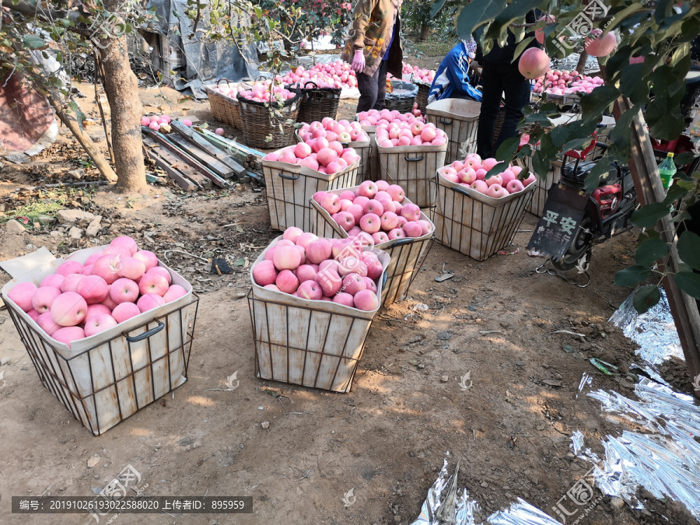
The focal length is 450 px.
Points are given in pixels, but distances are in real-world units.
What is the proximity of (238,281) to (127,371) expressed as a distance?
1483mm

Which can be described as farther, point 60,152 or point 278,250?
point 60,152

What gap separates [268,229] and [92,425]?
2488 mm

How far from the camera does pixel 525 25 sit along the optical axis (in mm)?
1265

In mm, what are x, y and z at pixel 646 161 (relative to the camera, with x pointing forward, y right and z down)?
(2010, 1319, -450)

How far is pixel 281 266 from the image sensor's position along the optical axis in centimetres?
239

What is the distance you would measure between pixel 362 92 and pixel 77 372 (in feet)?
15.2

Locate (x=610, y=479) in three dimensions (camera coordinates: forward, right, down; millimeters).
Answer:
(2094, 1205, 1005)

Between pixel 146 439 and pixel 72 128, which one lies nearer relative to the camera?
pixel 146 439

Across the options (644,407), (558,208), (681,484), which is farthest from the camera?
(558,208)

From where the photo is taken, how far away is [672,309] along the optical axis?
7.04ft

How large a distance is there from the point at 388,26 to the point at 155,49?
5500 mm

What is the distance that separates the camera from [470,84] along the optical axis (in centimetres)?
553

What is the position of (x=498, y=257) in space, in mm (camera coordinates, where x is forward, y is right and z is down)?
(4055, 1336, -42)

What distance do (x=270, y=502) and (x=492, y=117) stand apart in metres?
4.16

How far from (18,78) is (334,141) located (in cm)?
271

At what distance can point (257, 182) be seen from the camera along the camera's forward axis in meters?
5.20

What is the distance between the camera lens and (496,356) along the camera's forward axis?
2.84 metres

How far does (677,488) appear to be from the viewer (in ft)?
6.79

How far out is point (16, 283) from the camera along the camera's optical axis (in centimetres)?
222

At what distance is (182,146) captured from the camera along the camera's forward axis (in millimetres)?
5676

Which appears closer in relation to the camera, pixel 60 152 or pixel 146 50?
pixel 146 50

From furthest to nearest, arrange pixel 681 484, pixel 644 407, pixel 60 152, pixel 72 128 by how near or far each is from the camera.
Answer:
1. pixel 60 152
2. pixel 72 128
3. pixel 644 407
4. pixel 681 484
